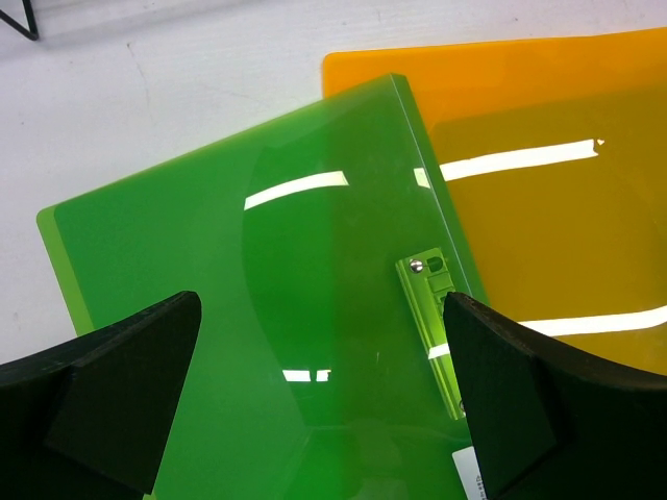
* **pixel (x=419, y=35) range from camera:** 25.7 centimeters
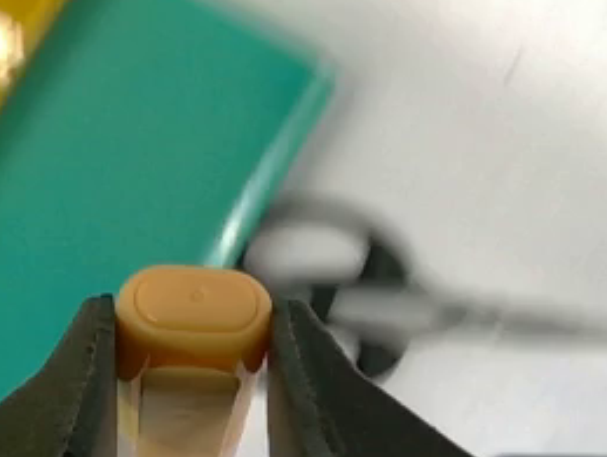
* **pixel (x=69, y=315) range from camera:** 28.7 centimeters
